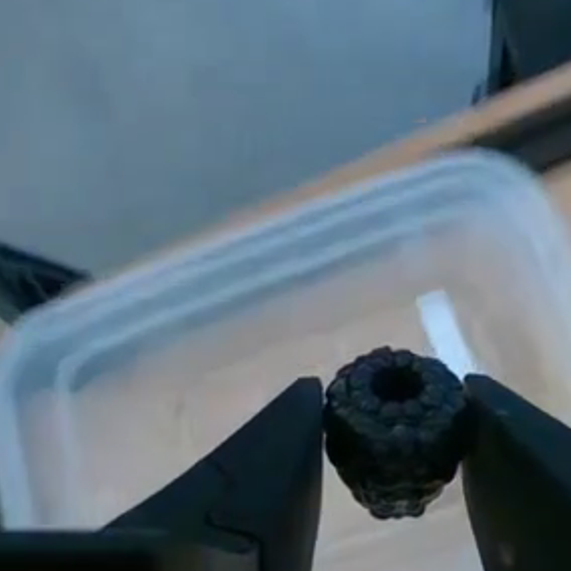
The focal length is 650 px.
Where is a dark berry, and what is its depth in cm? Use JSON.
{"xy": [395, 431], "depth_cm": 9.2}
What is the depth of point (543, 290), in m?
0.247
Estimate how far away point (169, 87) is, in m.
1.242
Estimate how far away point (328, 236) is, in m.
0.228
